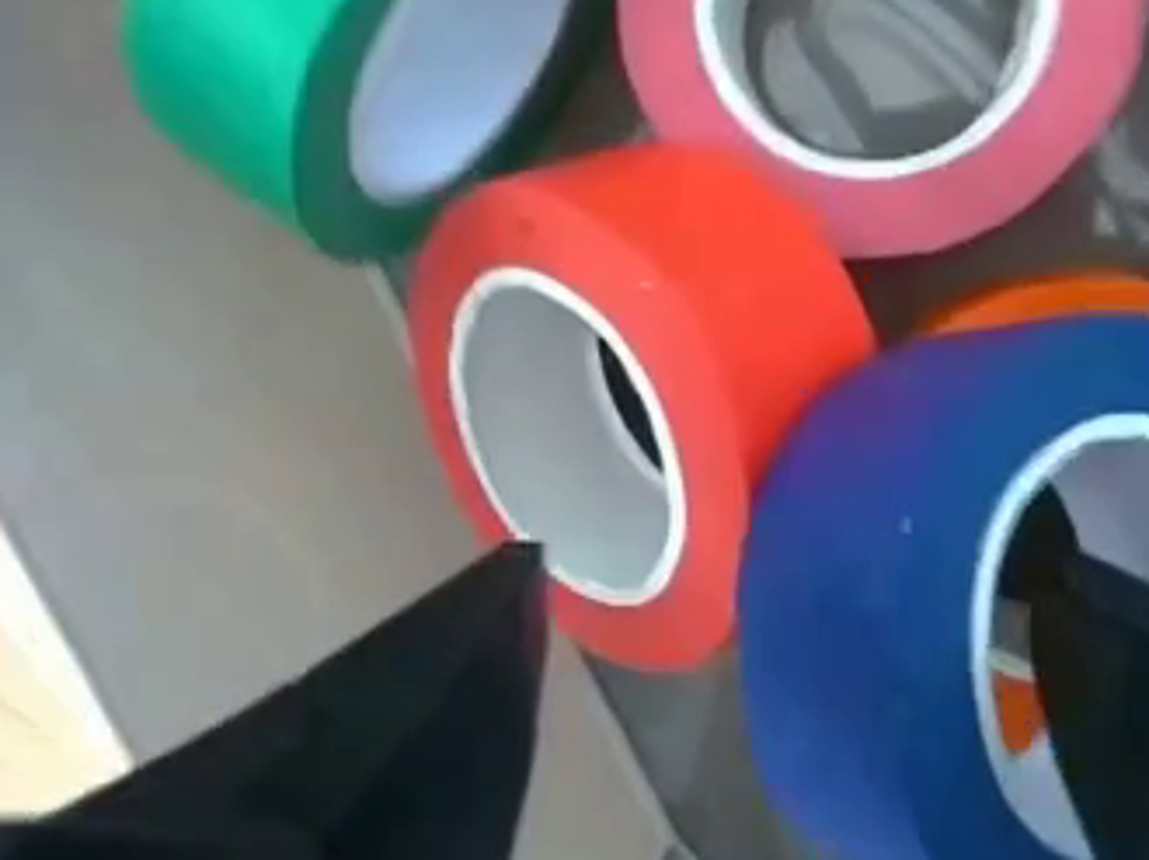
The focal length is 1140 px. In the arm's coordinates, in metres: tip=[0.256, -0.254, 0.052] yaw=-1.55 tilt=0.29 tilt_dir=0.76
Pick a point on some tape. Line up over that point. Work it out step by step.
Tape: pixel (875, 638)
Where the gripper would land: (802, 594)
Error right in the image ≈ 0.007 m
Error up in the image ≈ 0.000 m
Image right, in the arm's axes = (cos(yaw), sin(yaw)) = (cos(-1.55), sin(-1.55)) = (0.021, -1.000)
Image up, in the arm's axes = (-sin(yaw), cos(yaw)) = (1.000, 0.021)
Move = error right × image right + error up × image up = 0.007 × (0.021, -1.000) + 0.000 × (1.000, 0.021) = (0.000, -0.007) m
Goal = tip + move = (0.256, -0.254) + (0.000, -0.007) = (0.256, -0.261) m
Length of the move = √(0.000² + (-0.007)²) = 0.007 m
Lined up already (within 0.02 m)? 0.007 < 0.02, so yes
